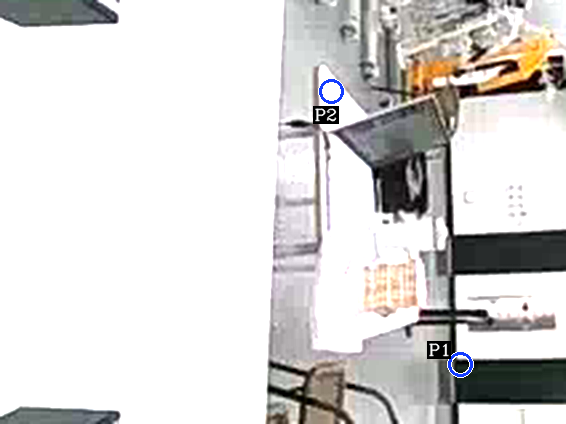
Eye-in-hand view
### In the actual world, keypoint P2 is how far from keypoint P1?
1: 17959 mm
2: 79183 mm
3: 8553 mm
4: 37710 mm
3

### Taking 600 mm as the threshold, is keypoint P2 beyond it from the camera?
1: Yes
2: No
1

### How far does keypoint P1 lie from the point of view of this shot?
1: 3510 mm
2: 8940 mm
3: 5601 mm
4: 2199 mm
2

